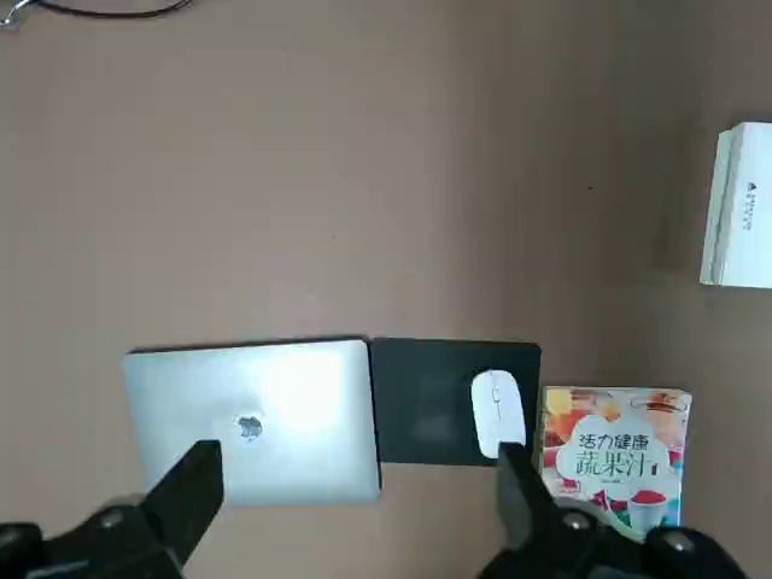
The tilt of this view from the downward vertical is 9°.
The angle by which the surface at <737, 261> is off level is 7°.
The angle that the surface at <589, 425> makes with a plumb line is 86°.
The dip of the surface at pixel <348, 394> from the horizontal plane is 1°.
